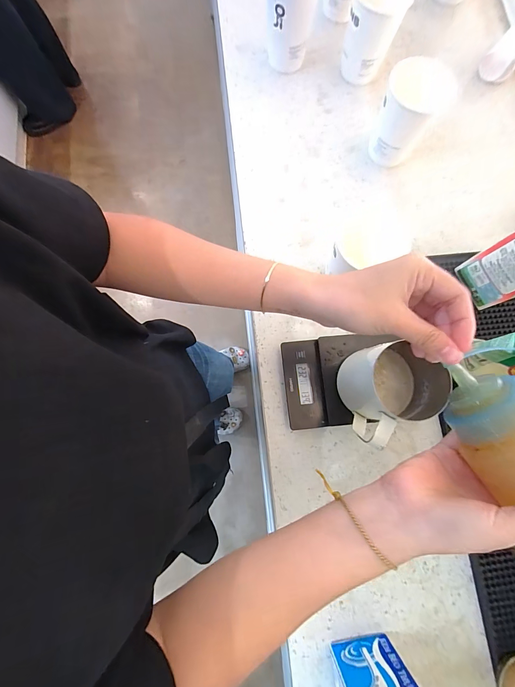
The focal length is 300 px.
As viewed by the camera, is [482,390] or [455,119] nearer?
[482,390]

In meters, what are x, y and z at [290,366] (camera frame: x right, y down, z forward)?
(0.045, 0.033, 0.424)

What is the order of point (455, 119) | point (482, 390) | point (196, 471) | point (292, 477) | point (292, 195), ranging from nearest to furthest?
point (482, 390)
point (196, 471)
point (292, 477)
point (292, 195)
point (455, 119)

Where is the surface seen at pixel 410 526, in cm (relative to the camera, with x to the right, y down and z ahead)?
(10.3, 12.3, 20.4)

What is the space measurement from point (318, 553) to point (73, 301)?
0.261 m

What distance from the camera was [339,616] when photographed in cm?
38.1

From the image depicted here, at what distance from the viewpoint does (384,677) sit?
319 millimetres

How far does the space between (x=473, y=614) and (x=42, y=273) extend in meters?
0.595

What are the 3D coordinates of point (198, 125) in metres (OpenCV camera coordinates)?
(-0.268, -0.996, 1.388)

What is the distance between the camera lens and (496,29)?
54.8 cm

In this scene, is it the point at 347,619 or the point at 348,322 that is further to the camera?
the point at 347,619

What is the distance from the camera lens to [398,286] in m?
0.216

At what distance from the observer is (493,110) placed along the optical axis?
1.760 feet

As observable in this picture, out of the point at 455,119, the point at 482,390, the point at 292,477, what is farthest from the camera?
the point at 455,119

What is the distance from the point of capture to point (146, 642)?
0.220m

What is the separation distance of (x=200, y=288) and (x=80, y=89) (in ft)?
5.587

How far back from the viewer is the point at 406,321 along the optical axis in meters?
0.216

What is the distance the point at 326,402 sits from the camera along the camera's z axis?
414 mm

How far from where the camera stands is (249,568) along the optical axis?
23.8 centimetres

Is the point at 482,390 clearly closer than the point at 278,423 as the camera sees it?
Yes

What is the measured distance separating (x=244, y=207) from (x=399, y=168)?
26.7 centimetres

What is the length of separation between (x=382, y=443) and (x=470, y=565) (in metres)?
0.266

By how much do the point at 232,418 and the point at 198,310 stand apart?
1.455 feet
